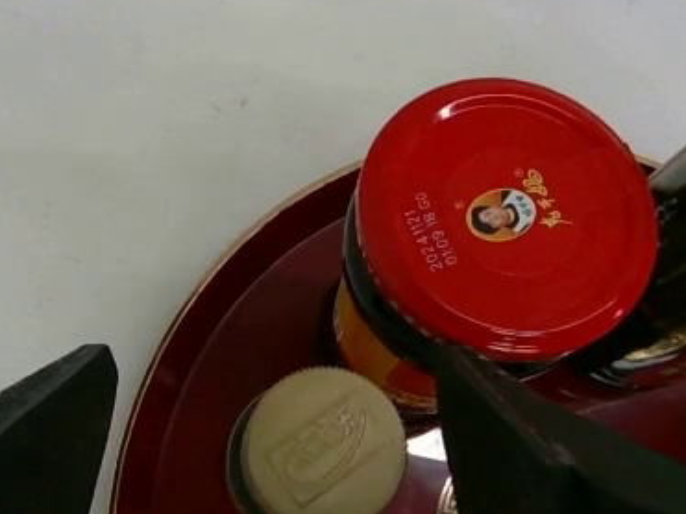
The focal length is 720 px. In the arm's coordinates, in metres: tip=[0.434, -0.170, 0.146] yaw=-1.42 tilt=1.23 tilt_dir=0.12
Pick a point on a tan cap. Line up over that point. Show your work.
Tan cap: pixel (322, 448)
Where the gripper would land: (252, 444)
Offset right in the picture ≈ 0.007 m
Offset up in the picture ≈ -0.019 m
Picture right, in the arm's axes = (cos(yaw), sin(yaw)) = (cos(-1.42), sin(-1.42)) = (0.150, -0.989)
Picture up, in the arm's axes = (-sin(yaw), cos(yaw)) = (0.989, 0.150)
Move = offset right × picture right + offset up × picture up = 0.007 × (0.150, -0.989) + (-0.019) × (0.989, 0.150) = (-0.018, -0.010) m
Target = tip + move = (0.434, -0.170) + (-0.018, -0.010) = (0.416, -0.180) m
Length of the move = √((-0.018)² + (-0.010)²) = 0.021 m
Lined up before moving (within 0.02 m)? 0.021 ≥ 0.02, so no
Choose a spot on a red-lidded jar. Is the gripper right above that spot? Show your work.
Red-lidded jar: pixel (503, 230)
Where the gripper would land: (252, 444)
Offset right in the picture ≈ 0.048 m
Offset up in the picture ≈ 0.028 m
Picture right, in the arm's axes = (cos(yaw), sin(yaw)) = (cos(-1.42), sin(-1.42)) = (0.150, -0.989)
Picture up, in the arm's axes = (-sin(yaw), cos(yaw)) = (0.989, 0.150)
Move = offset right × picture right + offset up × picture up = 0.048 × (0.150, -0.989) + 0.028 × (0.989, 0.150) = (0.035, -0.043) m
Target = tip + move = (0.434, -0.170) + (0.035, -0.043) = (0.469, -0.213) m
Length of the move = √(0.035² + (-0.043)²) = 0.055 m
Lined up (within 0.02 m)? 0.055 ≥ 0.02, so no
